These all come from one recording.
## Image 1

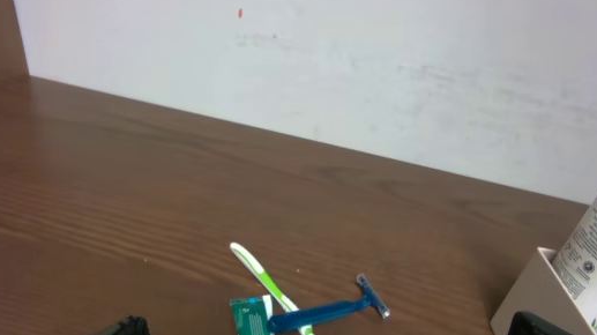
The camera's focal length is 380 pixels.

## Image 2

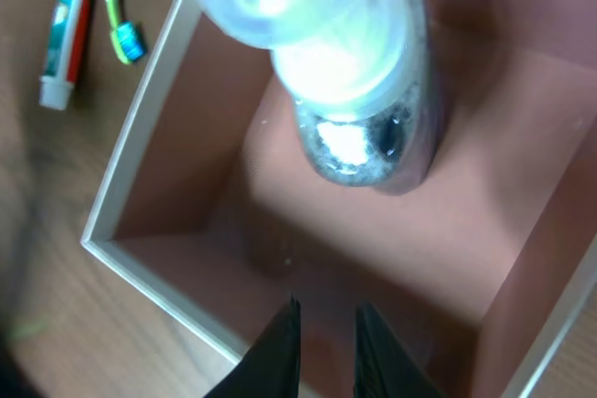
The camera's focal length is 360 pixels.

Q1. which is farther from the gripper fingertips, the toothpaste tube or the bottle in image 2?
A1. The toothpaste tube

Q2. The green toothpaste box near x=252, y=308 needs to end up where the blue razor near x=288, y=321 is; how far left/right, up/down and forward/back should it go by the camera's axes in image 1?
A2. 0.029 m to the right, then 0.007 m down, then 0.008 m back

